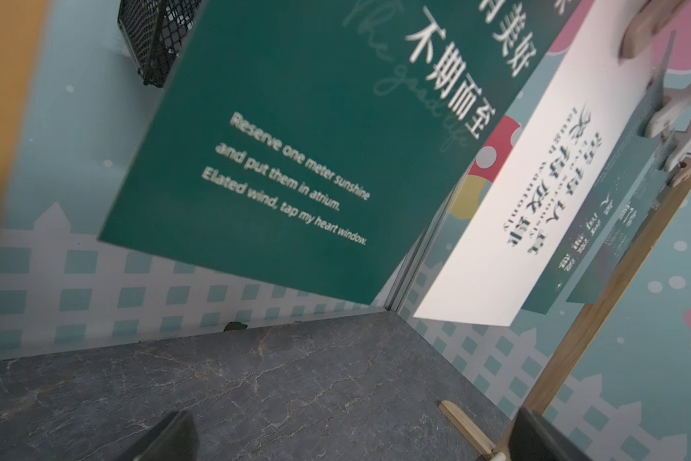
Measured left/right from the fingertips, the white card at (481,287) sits 6.7 centimetres right.
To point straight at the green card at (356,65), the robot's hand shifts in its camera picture up.
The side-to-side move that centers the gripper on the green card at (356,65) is 0.2 centimetres right.
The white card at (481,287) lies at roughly 17.0 centimetres from the camera.
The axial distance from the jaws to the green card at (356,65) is 3.7 centimetres.
